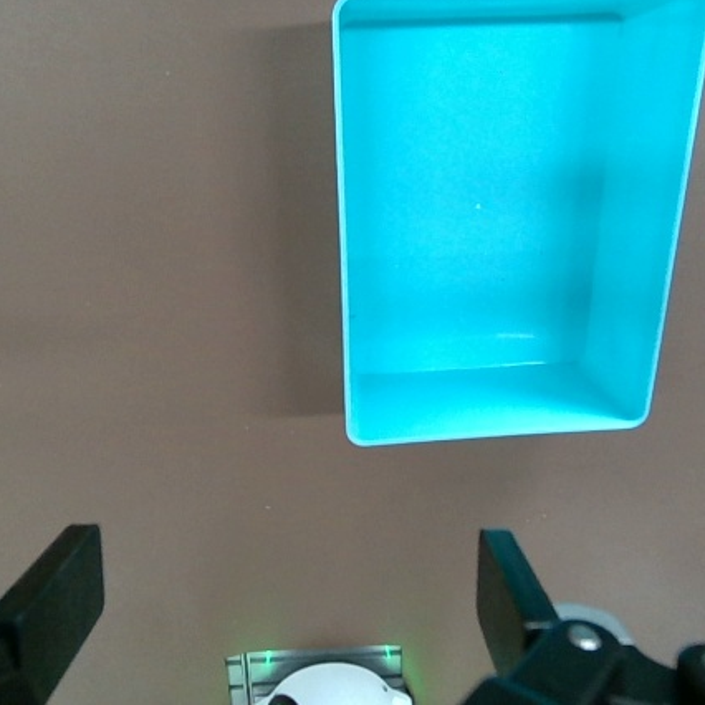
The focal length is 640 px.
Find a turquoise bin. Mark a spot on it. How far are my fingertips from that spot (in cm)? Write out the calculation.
Where the fingertips would meet: pixel (295, 543), depth ≈ 16.4 cm
Turquoise bin: pixel (517, 121), depth ≈ 51.7 cm
Ahead = object depth - fingertip depth = 51.7 - 16.4 = 35.3 cm
Right of the fingertips ≈ 15.6 cm
Down from the fingertips ≈ -21.3 cm
Distance = √(ahead² + right² + down²) = √(35.3² + 15.6² + (-21.3)²) = 44.1 cm
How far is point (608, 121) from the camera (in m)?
0.52
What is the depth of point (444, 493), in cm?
64.1
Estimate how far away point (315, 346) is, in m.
0.58
